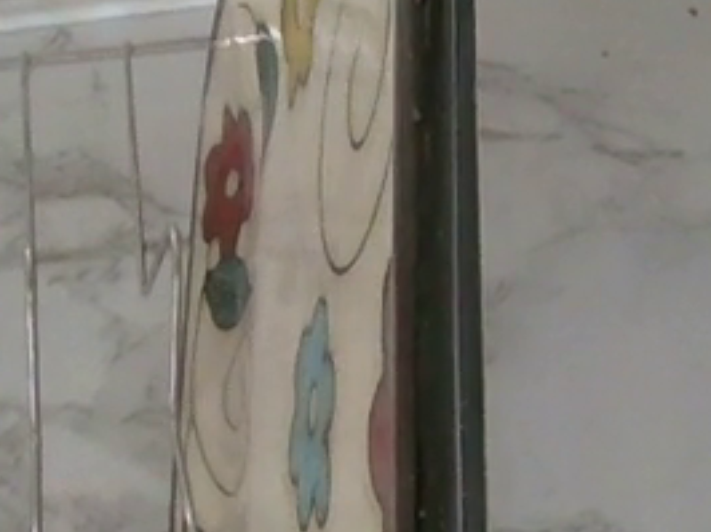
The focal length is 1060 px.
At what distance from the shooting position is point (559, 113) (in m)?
0.34

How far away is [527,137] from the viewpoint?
13.17 inches

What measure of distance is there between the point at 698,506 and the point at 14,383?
0.671 feet

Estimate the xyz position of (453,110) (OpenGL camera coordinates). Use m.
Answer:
(0.008, 0.012, -0.082)

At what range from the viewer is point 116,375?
1.031ft

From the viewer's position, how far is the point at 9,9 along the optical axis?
1.070ft

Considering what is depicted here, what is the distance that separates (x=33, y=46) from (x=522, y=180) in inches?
6.25

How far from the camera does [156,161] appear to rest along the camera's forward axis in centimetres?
33.2

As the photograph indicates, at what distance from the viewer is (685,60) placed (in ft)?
1.12

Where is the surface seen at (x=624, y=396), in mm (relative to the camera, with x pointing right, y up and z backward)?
(81, -39, -311)

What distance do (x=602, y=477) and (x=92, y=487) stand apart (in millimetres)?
148

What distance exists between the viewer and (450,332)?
0.252 ft

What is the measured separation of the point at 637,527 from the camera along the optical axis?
0.30m

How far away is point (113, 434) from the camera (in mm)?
309

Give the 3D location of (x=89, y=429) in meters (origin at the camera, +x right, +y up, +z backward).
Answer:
(-0.077, -0.048, -0.310)
